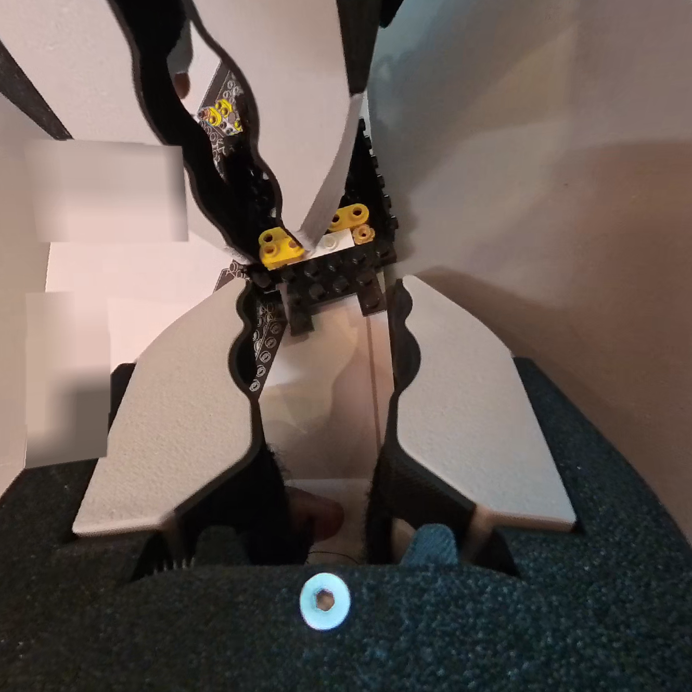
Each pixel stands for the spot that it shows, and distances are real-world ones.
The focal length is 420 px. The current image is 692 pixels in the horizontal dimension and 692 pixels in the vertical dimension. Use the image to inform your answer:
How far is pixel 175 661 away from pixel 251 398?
0.140 ft

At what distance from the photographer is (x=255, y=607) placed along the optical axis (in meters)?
0.05

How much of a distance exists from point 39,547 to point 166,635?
0.03 metres

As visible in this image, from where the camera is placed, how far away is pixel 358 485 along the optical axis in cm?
13.6

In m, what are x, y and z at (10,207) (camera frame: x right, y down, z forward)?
(-0.140, -0.059, 0.163)

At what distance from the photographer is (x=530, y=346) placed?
0.466ft

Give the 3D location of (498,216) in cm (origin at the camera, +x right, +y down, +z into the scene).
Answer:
(5.5, -4.8, 15.0)

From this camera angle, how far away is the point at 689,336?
13.9cm

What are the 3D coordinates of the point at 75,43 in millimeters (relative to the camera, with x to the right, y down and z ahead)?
(-52, -59, 74)

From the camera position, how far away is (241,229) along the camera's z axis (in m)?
0.12

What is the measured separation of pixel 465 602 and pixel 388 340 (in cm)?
9.5

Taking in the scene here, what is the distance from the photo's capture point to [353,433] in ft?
0.45

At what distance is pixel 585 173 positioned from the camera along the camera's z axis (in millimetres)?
150

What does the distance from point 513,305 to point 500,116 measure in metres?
0.07

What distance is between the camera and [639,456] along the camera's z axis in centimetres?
13.5

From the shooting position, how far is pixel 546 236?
0.483 ft

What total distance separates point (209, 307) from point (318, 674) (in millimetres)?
83
